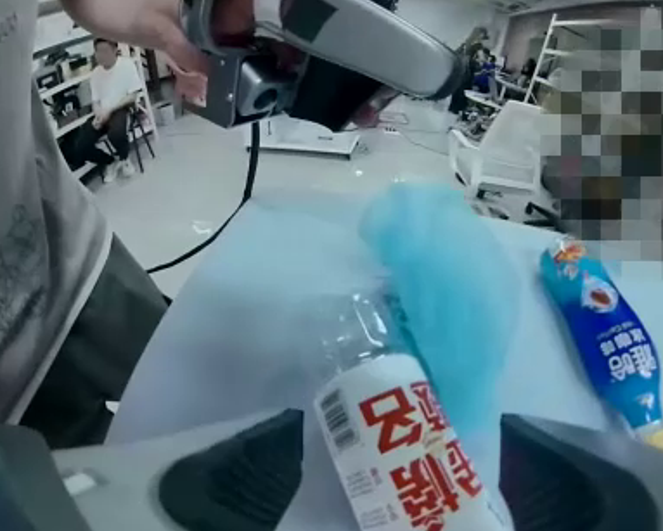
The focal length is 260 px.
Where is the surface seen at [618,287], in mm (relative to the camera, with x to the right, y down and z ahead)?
(406, 25, 231)

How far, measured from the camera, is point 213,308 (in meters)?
0.259

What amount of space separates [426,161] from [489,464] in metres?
2.703

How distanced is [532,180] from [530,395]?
1681 millimetres

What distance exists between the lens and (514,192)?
133.2 cm

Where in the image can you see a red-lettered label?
(407, 488)

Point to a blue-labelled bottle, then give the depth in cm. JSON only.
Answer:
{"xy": [610, 336], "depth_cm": 13.2}

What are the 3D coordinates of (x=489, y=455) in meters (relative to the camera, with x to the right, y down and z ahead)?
(0.110, 0.143, 0.140)

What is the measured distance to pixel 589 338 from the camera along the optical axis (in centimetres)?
15.0

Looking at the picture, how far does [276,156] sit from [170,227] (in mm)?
1142

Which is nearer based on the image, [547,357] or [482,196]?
[547,357]

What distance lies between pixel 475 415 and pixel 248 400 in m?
0.180

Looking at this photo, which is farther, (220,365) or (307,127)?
(307,127)

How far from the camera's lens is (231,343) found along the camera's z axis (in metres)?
0.231

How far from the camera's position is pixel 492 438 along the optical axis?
0.488 ft

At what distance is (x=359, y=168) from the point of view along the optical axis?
2.249 m

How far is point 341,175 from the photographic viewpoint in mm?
2152

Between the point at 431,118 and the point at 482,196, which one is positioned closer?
the point at 482,196

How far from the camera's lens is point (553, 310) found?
216 mm
